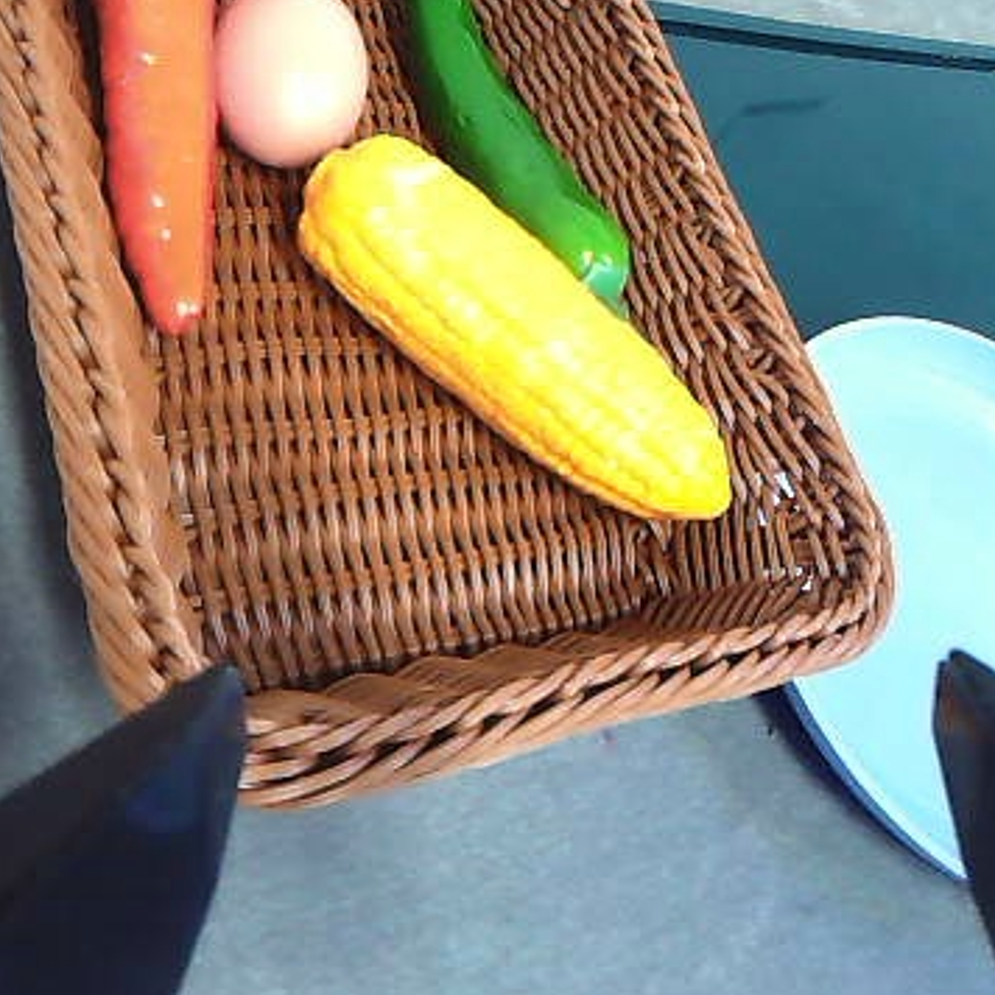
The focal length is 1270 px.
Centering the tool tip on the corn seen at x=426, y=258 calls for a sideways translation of 4.3 centimeters to the left.
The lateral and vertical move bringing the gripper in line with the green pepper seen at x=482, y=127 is 3.5 centimeters to the left and 1.1 centimeters up.
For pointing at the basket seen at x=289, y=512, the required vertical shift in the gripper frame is down.
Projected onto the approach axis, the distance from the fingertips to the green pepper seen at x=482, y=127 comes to 27.7 centimeters.
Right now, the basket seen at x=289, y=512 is 20.6 centimeters from the gripper tips.
